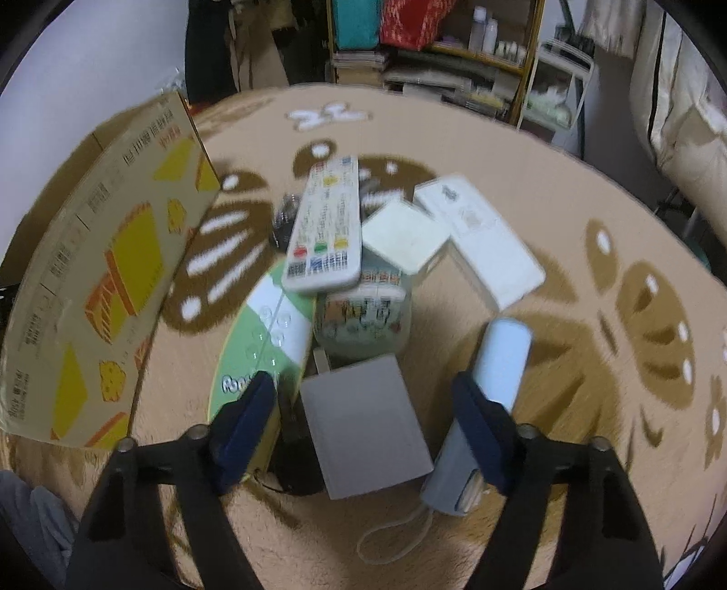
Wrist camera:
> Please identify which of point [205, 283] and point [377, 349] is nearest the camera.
Point [377, 349].
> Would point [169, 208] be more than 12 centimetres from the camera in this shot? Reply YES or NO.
YES.
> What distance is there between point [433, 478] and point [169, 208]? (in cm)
23.8 centimetres.
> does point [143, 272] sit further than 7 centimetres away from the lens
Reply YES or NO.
YES.
